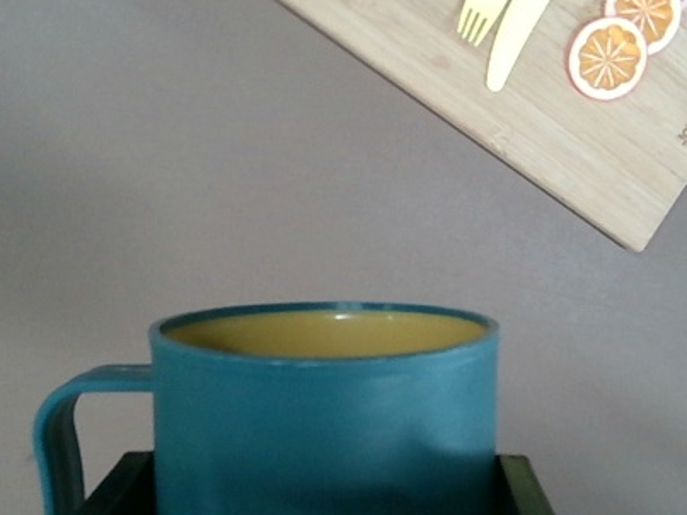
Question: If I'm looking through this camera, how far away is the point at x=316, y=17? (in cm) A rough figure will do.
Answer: 44

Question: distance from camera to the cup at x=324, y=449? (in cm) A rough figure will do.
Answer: 12

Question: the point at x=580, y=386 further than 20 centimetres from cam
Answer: Yes.

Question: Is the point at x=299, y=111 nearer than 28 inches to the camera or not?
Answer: Yes.

